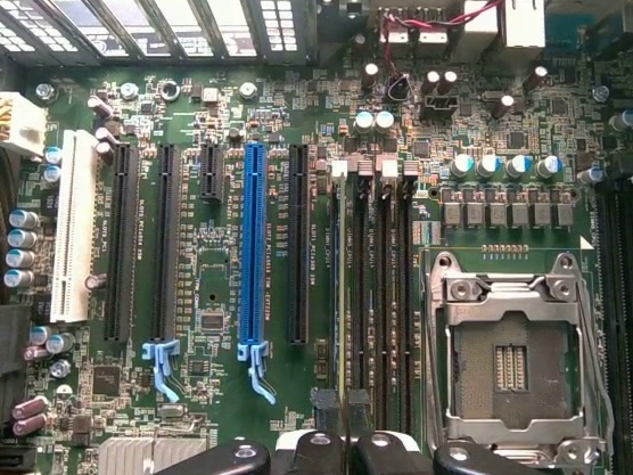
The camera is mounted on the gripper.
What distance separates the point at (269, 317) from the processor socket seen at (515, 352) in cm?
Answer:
About 11.3 cm.
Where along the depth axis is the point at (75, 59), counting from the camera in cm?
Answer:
About 21.6 cm.
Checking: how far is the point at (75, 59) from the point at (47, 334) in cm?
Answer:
About 13.1 cm.
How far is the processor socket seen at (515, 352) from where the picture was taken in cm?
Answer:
About 20.1 cm.
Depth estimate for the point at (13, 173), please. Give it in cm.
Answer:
About 21.2 cm.
